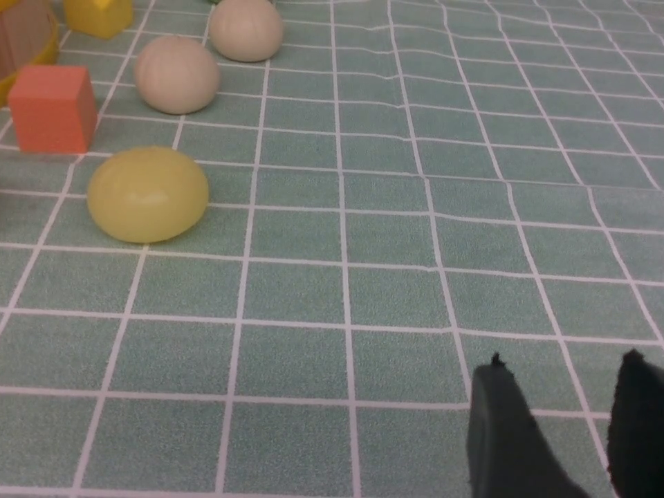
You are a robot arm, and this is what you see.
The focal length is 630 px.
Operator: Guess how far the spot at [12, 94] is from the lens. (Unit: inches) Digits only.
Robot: 13.0
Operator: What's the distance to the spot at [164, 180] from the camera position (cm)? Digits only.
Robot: 28.9
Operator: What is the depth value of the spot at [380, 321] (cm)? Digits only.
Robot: 28.5
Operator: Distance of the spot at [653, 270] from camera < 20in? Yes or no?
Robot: yes
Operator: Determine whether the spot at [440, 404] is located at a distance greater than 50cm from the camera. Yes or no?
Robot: no
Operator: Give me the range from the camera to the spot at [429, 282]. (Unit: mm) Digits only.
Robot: 306
